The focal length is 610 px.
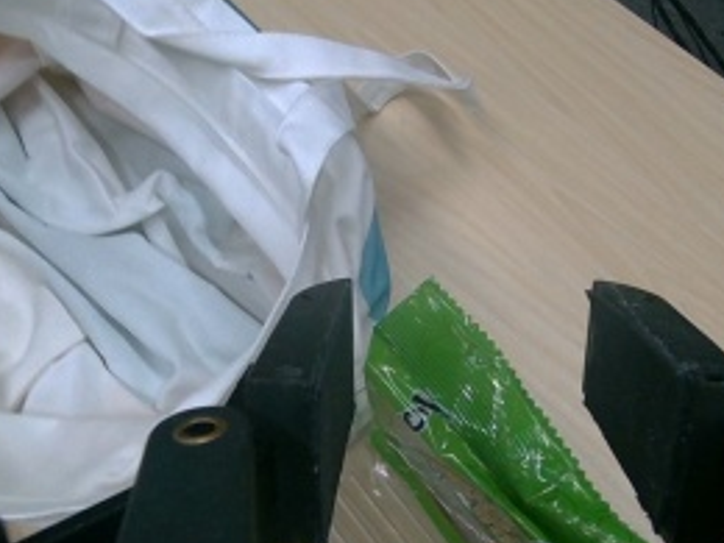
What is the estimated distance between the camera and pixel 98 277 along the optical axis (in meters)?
0.304

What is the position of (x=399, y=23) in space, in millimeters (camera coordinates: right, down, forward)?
(27, -172, 424)

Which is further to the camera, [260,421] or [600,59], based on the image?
[600,59]

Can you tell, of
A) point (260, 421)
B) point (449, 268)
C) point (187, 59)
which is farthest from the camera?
point (449, 268)

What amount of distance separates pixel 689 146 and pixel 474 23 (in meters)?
0.169

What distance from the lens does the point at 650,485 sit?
3.04 inches

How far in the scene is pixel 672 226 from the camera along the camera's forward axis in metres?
0.348

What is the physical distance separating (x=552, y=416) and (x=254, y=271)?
166 mm

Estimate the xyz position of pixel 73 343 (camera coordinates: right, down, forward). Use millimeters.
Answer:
(-137, 35, 301)

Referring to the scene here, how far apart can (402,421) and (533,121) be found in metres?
0.278

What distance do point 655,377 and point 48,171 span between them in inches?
13.67

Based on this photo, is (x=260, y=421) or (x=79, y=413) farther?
(x=79, y=413)

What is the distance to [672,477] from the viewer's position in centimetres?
7.2

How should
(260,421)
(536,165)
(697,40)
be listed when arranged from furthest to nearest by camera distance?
1. (697,40)
2. (536,165)
3. (260,421)

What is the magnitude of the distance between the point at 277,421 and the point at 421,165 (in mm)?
313

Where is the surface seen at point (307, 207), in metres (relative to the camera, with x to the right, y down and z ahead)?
(-0.019, -0.023, 0.224)

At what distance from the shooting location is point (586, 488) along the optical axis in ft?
0.467

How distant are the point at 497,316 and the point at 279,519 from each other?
0.263 metres

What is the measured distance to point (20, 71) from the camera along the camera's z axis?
0.353 metres

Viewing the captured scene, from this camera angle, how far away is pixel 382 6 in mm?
431

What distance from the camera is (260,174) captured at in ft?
0.932

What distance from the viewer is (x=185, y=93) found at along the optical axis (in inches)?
12.23

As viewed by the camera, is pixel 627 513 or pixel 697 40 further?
pixel 697 40
